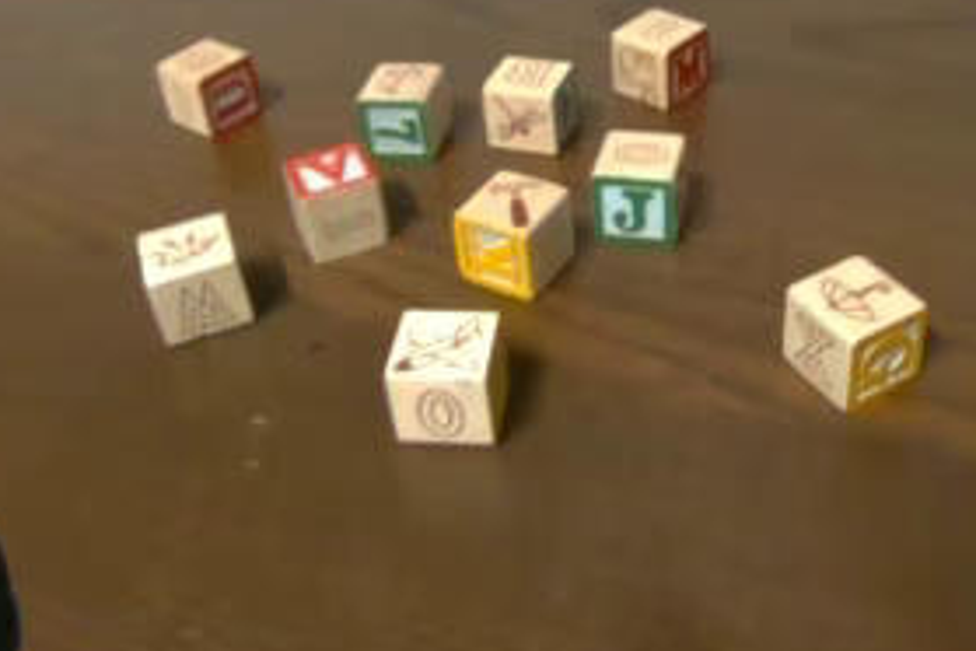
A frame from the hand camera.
Question: The red-faced cube at pixel column 211, row 96 — how wide is it in reality? Answer in inches. Just the number.
Answer: 1.7

Question: Tell me: the red-faced cube at pixel column 211, row 96 or the block at pixel column 858, row 316, which is nearer the camera?
Answer: block

Question: How wide do my fingers need to spread to hold the block at pixel column 858, row 316? Answer in inches. Just the number.
Answer: 1.7

Question: Estimate the real-world distance between the block at pixel column 858, row 316 and the red-faced cube at pixel column 211, row 96. Answer in inches. Just the number.
Answer: 11.7

